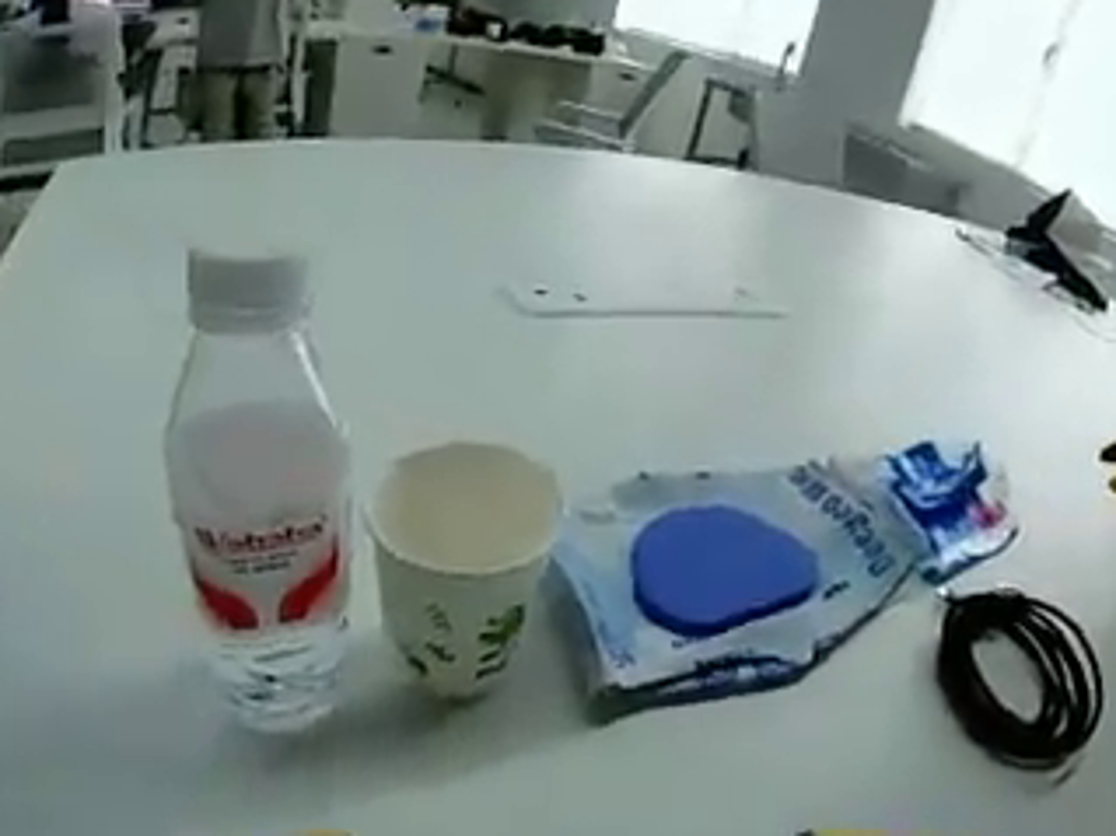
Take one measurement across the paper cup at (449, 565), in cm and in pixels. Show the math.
Actual size ≈ 8.9 cm
Endpoints: (415, 673), (487, 446)
Size in pixels = √((487 - 415)² + (673 - 446)²) = 238 px
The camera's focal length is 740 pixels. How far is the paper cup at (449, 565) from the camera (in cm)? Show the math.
Distance = focal length × actual size / size in pixels = 740 × 8.9 / 238 = 27.7 cm
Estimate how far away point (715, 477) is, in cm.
41.3
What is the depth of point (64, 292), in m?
0.470
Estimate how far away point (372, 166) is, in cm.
81.9
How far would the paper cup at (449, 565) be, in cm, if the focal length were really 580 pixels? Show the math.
Distance = focal length × actual size / size in pixels = 580 × 8.9 / 238 = 21.7 cm
